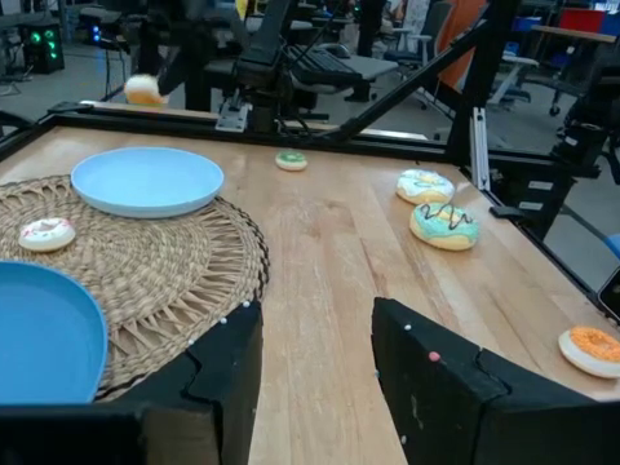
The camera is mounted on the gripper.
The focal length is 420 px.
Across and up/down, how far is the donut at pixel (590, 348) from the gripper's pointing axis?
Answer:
Move 25.0cm to the right and 14.7cm down.
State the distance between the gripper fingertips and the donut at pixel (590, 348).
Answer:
34.9cm away.
